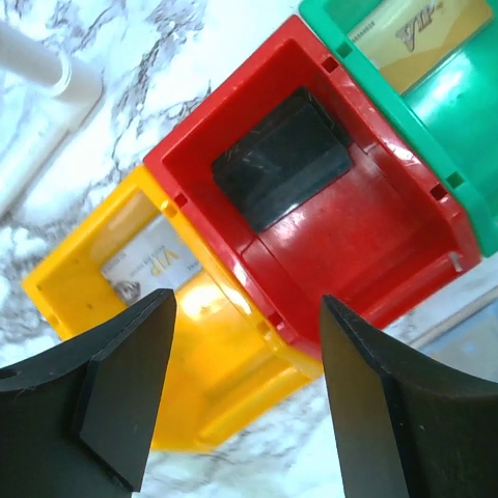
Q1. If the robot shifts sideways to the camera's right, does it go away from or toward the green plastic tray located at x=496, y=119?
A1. toward

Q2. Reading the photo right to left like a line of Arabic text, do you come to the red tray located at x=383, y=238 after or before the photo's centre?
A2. before

